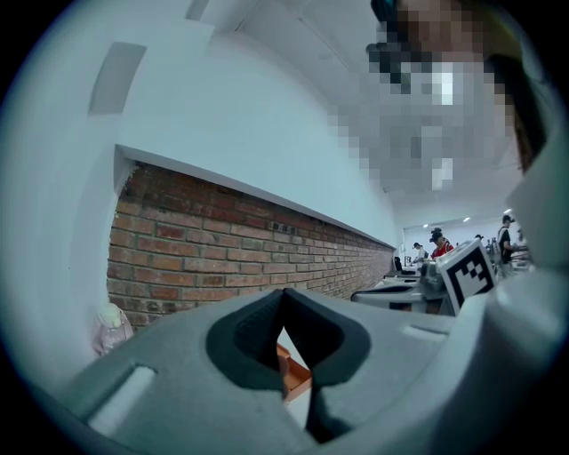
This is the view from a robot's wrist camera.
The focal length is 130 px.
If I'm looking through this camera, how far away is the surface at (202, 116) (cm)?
39.3
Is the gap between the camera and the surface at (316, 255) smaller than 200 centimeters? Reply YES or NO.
YES
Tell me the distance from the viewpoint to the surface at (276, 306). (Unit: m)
0.095
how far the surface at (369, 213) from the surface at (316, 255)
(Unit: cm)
115.3
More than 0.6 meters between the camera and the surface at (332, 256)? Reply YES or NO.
YES
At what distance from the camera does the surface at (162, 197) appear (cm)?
41.2
